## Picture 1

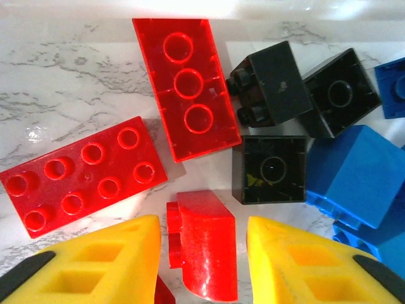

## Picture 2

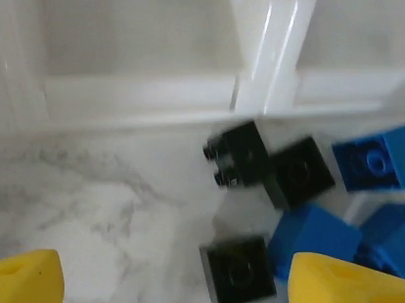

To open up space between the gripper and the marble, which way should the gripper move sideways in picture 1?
right
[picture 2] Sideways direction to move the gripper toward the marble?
left
